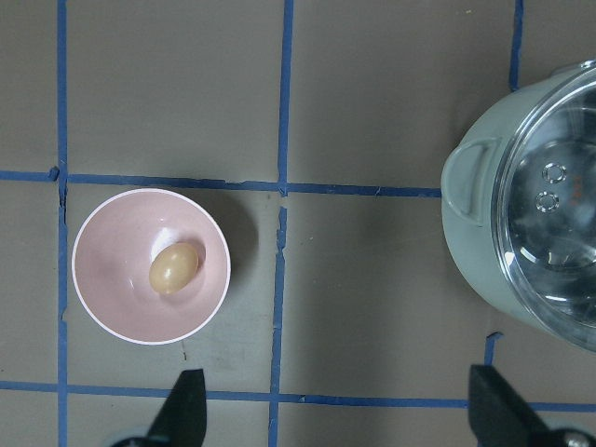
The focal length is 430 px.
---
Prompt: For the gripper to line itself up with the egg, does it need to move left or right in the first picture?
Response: Left

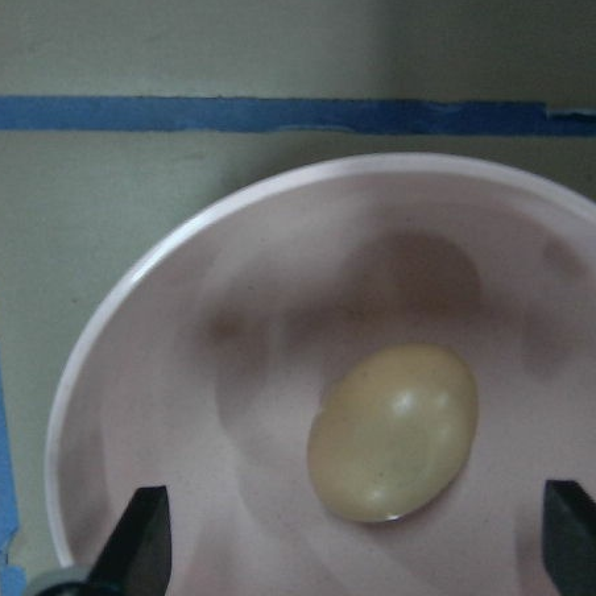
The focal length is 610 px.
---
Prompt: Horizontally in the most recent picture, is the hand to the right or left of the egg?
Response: Left

